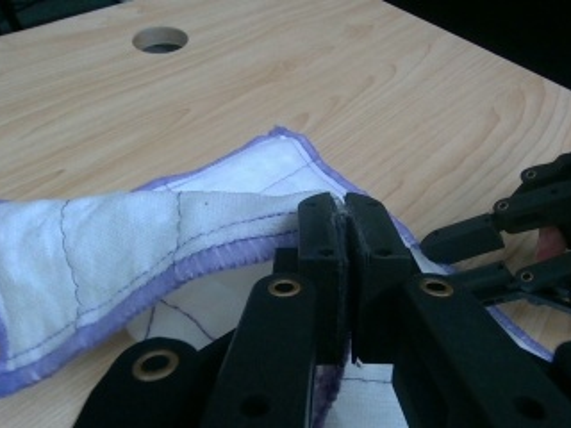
Question: Estimate depth: the spot at pixel column 79, row 61. In centimeters, please. Just the number.
Answer: 33.6

Question: What's the range from the camera to the spot at pixel column 111, row 179, in centimeters? Just the number.
Answer: 25.5

Question: Checking: how far is the spot at pixel column 338, row 118 from my camera right now, in centimeters? Just the number.
Answer: 30.5

Question: Along the viewing direction, how far away is the spot at pixel column 231, row 22, in centimeters? Just the number.
Answer: 39.3

Question: I'd like the distance from the camera to the spot at pixel column 213, row 111. In centimeters, please. Just the number.
Answer: 30.3

Question: How far does the camera sit from the spot at pixel column 455, row 173, in centimeters? Just the number.
Answer: 27.4

Question: What is the distance between the camera and the spot at pixel column 438, row 54, in centimeters? Just the number.
Answer: 37.8

